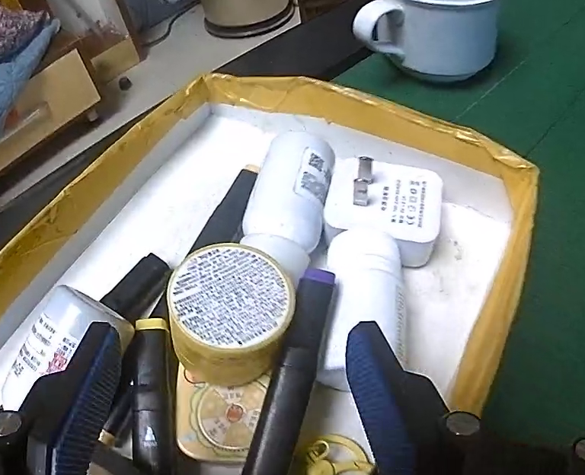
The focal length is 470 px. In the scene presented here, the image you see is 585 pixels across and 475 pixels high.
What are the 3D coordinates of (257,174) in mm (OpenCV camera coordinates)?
(-16, -29, 217)

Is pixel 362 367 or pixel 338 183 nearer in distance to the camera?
pixel 362 367

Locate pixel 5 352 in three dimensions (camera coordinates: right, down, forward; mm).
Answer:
(-129, 55, 180)

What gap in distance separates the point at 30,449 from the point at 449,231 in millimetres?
180

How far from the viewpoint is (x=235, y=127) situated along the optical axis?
0.24 m

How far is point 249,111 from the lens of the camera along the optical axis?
0.786ft

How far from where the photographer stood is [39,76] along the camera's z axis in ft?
3.86

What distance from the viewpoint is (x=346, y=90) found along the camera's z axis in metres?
0.20

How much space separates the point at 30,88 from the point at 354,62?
1.24 meters

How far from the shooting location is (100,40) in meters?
1.58

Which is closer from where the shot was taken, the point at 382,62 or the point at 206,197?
the point at 206,197

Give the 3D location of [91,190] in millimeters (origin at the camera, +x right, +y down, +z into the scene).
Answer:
(-93, -21, 202)

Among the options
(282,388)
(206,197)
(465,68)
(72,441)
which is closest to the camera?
(72,441)

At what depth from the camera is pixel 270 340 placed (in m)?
0.13

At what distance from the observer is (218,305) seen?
138mm

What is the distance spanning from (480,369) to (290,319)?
0.204 feet

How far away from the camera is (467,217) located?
0.654ft

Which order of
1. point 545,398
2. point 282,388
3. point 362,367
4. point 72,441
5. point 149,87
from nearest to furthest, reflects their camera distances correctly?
point 72,441 → point 362,367 → point 282,388 → point 545,398 → point 149,87

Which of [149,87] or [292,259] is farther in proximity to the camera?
[149,87]

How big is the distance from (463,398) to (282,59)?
9.61 inches

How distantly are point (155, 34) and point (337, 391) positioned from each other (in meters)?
1.94

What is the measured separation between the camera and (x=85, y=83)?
1308mm

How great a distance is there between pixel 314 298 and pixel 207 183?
10.1cm
